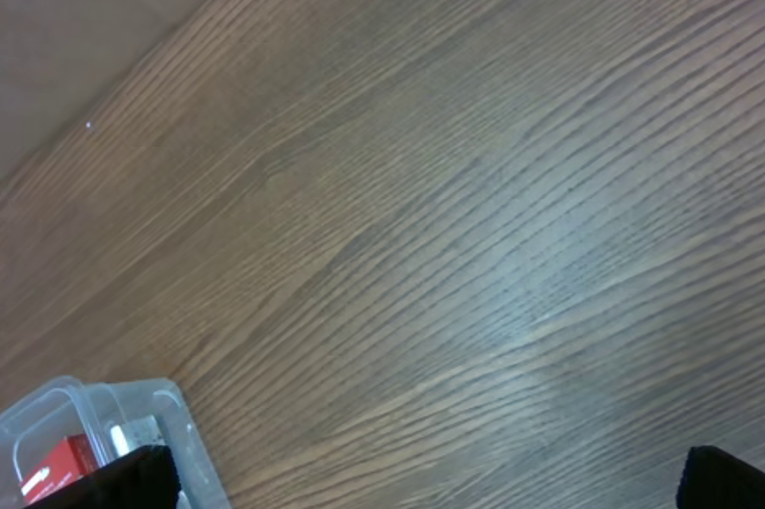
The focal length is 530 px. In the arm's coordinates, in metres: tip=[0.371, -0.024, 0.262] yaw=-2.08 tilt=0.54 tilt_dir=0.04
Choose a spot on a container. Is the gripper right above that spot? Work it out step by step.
Container: pixel (69, 408)
Spot straight below the gripper: (545, 344)
Offset right in the picture: about -0.337 m
Offset up in the picture: about -0.052 m
Picture right, in the arm's axes = (cos(yaw), sin(yaw)) = (cos(-2.08), sin(-2.08)) = (-0.487, -0.873)
Picture up, in the arm's axes = (-sin(yaw), cos(yaw)) = (0.873, -0.487)
Move = offset right * picture right + offset up * picture up = -0.337 * (-0.487, -0.873) + (-0.052) * (0.873, -0.487) = (0.119, 0.320) m
Target = tip + move = (0.371, -0.024) + (0.119, 0.320) = (0.490, 0.296) m
Distance to move = sqrt(0.119^2 + 0.320^2) = 0.341 m
Lined up (within 0.02 m)? 0.341 >= 0.02, so no
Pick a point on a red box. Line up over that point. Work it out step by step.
Red box: pixel (69, 462)
Spot straight below the gripper: (545, 344)
Offset right in the picture: about -0.338 m
Offset up in the picture: about -0.092 m
Picture right, in the arm's axes = (cos(yaw), sin(yaw)) = (cos(-2.08), sin(-2.08)) = (-0.487, -0.873)
Picture up, in the arm's axes = (-sin(yaw), cos(yaw)) = (0.873, -0.487)
Move = offset right * picture right + offset up * picture up = -0.338 * (-0.487, -0.873) + (-0.092) * (0.873, -0.487) = (0.084, 0.340) m
Target = tip + move = (0.371, -0.024) + (0.084, 0.340) = (0.455, 0.316) m
Distance to move = sqrt(0.084^2 + 0.340^2) = 0.350 m
Lined up before the move (within 0.02 m)? 0.350 >= 0.02, so no
